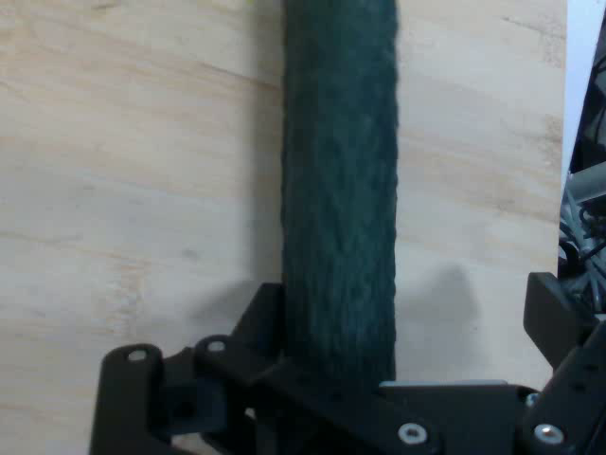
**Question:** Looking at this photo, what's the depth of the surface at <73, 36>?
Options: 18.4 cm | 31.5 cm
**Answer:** 18.4 cm

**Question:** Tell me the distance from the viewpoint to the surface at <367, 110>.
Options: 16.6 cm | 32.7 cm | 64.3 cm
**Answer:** 16.6 cm

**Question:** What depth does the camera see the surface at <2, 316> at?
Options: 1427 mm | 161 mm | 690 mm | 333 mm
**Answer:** 161 mm

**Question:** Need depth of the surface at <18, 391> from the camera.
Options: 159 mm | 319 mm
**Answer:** 159 mm

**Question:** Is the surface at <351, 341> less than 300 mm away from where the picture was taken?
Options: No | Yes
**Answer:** Yes

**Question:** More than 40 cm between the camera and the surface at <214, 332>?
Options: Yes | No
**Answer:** No

